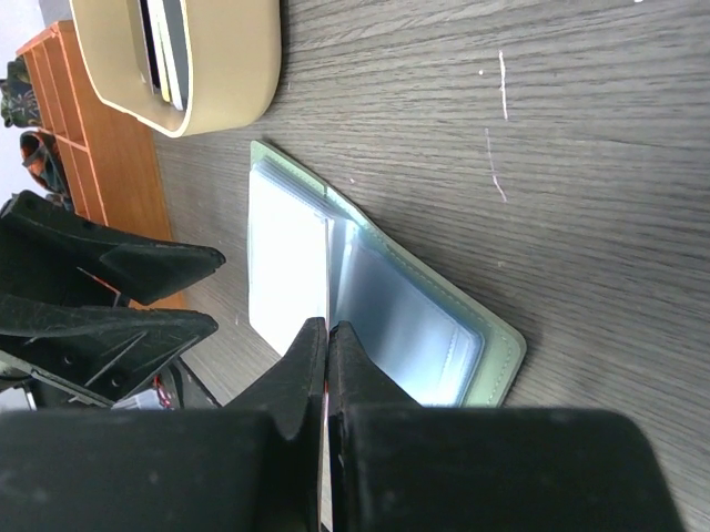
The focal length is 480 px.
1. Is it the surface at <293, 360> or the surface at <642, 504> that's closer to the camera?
the surface at <642, 504>
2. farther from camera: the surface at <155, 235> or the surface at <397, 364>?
the surface at <155, 235>
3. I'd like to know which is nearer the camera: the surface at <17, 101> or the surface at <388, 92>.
the surface at <388, 92>
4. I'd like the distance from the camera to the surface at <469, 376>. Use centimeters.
approximately 15.1 cm
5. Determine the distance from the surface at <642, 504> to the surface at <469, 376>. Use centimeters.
approximately 12.3 cm
